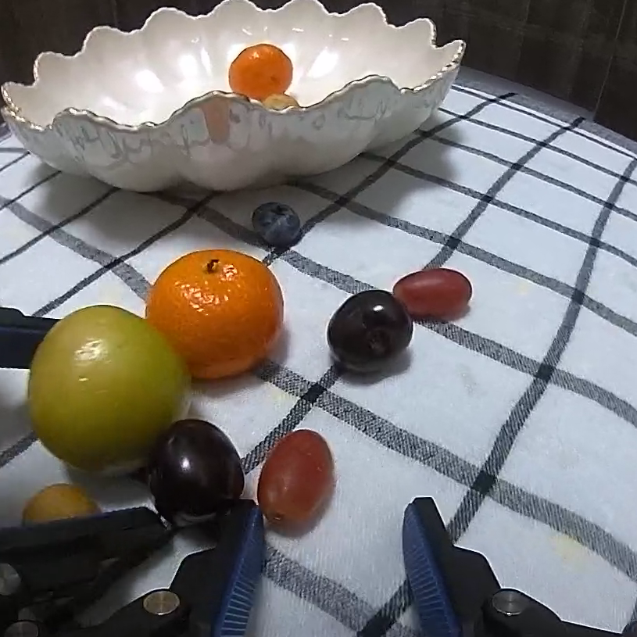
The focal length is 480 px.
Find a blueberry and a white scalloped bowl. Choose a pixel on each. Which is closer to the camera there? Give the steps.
Blueberry: at (275, 221), depth ≈ 19.9 cm
White scalloped bowl: at (137, 149), depth ≈ 17.2 cm
Compare the depths: 17.2 < 19.9
Answer: white scalloped bowl
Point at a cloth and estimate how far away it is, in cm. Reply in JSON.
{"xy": [598, 391], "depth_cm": 15.5}
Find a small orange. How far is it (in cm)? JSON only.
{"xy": [259, 71], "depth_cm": 26.6}
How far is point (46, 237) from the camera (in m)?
0.213
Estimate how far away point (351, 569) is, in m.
0.120
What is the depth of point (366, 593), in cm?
11.6
